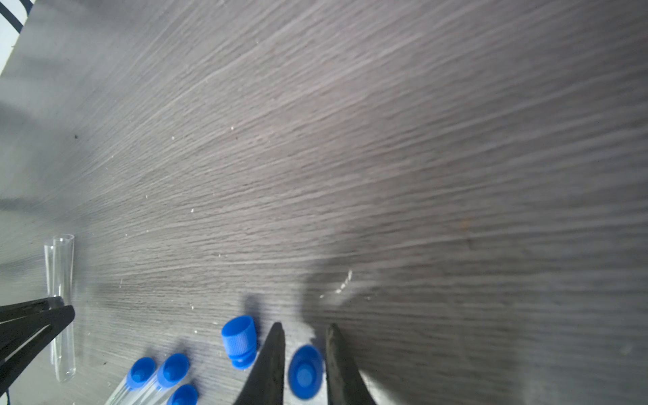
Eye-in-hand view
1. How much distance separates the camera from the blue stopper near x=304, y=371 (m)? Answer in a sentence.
Along the camera's viewing axis, the blue stopper near x=304, y=371 is 0.090m out.
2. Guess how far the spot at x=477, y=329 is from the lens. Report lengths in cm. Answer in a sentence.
The range from the camera to the spot at x=477, y=329 is 7.3cm.
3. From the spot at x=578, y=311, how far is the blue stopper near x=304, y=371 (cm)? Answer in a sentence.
Taking depth into account, the spot at x=578, y=311 and the blue stopper near x=304, y=371 are 8.8cm apart.
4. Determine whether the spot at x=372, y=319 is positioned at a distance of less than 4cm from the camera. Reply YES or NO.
NO
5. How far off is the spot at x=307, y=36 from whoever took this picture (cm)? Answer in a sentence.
Relative to the camera, the spot at x=307, y=36 sits at a depth of 9.9cm.
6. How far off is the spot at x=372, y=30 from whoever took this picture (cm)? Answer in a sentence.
From where the picture was taken, the spot at x=372, y=30 is about 8.6cm away.
